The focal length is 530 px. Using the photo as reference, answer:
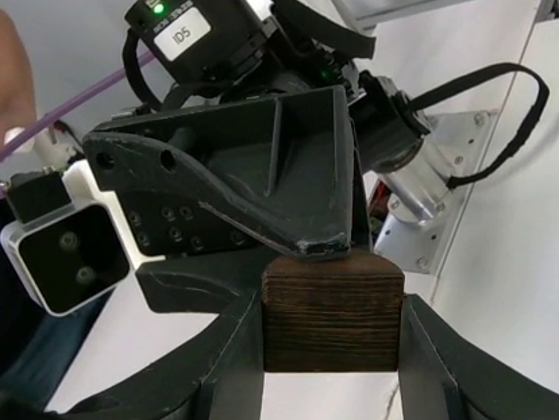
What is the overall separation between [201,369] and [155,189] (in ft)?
0.401

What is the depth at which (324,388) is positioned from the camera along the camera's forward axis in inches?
20.53

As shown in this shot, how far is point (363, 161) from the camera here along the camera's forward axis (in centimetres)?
47.3

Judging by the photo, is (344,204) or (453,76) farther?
(453,76)

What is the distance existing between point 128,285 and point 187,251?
717mm

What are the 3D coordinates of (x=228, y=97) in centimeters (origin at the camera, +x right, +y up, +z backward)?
(-2.5, 5.7, -27.8)

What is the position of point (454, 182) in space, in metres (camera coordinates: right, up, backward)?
(0.180, 0.028, -0.532)

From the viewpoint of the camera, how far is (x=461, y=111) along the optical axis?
59.6 centimetres

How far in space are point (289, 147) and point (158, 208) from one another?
0.069 meters

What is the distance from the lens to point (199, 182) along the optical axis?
0.179 metres

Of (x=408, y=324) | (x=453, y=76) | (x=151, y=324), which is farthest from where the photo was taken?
(x=151, y=324)

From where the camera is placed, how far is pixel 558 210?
1.492 feet

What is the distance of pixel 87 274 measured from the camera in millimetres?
259

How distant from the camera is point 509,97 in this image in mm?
566

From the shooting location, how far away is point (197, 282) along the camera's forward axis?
21.6 cm

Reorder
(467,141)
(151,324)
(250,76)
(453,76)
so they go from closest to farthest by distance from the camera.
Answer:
(250,76)
(467,141)
(453,76)
(151,324)

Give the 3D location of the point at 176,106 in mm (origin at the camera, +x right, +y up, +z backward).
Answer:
(-51, 52, -278)

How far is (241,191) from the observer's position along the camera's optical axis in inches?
6.72

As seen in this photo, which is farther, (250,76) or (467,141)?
(467,141)

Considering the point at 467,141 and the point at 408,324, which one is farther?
the point at 467,141

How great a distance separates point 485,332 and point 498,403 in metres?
0.404

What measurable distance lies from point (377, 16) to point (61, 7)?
0.870 meters

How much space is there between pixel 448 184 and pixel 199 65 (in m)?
0.339
